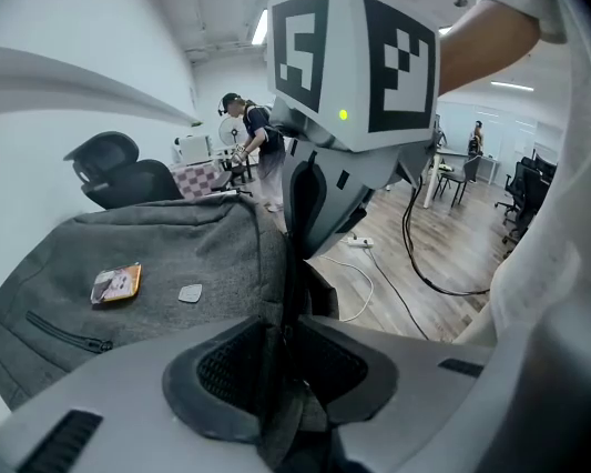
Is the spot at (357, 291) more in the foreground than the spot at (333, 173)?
No
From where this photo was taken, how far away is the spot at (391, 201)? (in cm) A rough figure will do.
Approximately 217 cm
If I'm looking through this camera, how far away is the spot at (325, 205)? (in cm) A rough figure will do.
Approximately 12 cm
